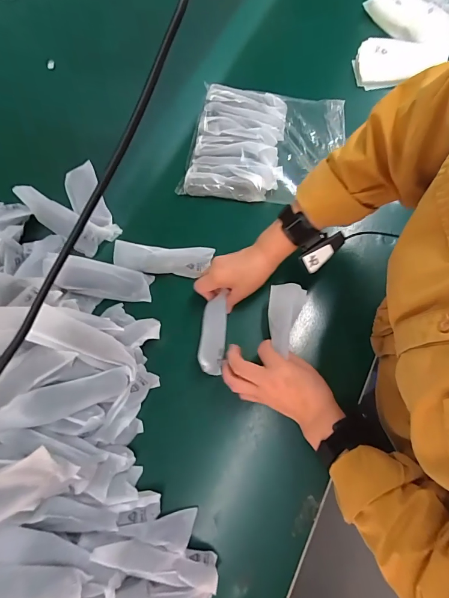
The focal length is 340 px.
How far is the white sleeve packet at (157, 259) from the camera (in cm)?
54.4
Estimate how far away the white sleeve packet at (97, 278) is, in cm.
52.7
